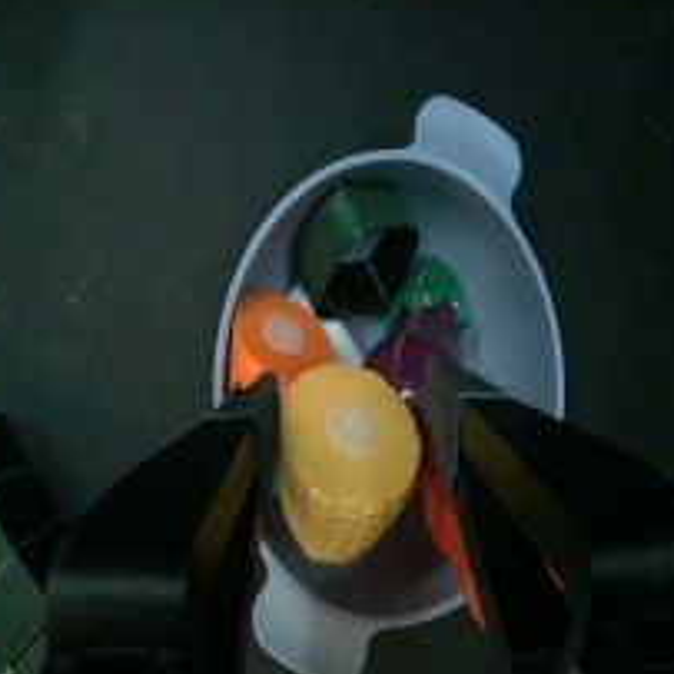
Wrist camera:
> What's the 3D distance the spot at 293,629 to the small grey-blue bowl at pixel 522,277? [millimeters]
Approximately 123 millimeters.
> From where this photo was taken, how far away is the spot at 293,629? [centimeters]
Depth: 17.5 centimeters.
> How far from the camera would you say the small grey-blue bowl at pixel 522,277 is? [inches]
7.5 inches, roughly.
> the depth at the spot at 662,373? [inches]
It's 9.2 inches away.
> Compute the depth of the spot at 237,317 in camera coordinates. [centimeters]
The spot at 237,317 sits about 17.1 centimeters away.
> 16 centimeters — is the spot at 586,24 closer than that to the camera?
nope
